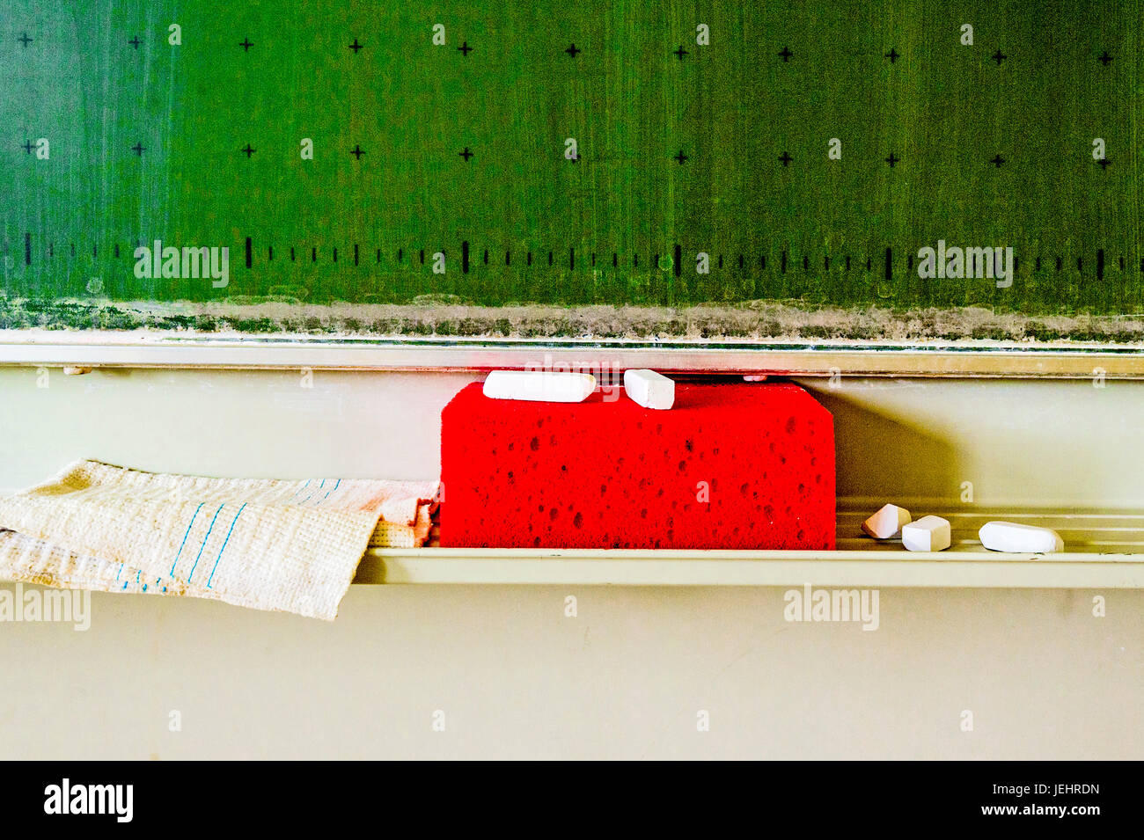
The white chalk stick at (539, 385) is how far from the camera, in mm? 386
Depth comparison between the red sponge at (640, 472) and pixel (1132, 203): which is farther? pixel (1132, 203)
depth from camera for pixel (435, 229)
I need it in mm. 447
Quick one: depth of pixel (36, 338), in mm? 447
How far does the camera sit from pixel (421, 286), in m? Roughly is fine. 0.45
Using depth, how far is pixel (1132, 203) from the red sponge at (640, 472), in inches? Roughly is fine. 12
